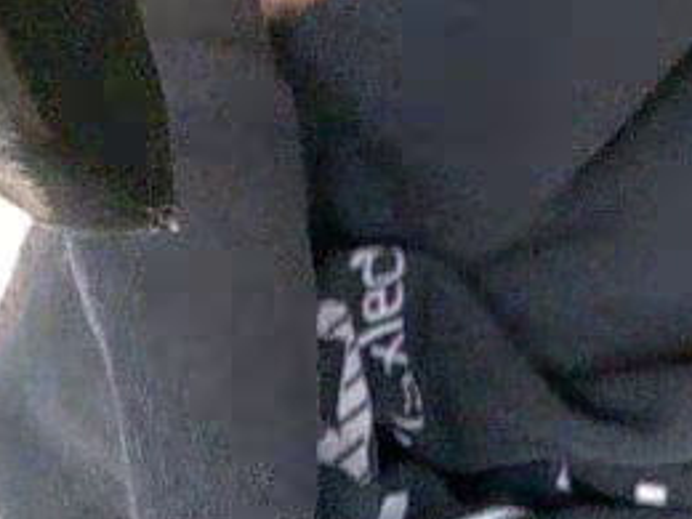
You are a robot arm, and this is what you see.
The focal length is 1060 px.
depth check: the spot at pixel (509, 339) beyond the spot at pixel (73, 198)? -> Yes.
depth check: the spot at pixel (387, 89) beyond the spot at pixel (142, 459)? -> Yes.
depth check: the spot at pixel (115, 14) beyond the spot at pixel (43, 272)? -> No.
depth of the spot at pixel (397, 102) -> About 5.7 in.
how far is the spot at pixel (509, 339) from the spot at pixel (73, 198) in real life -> About 3.4 in.
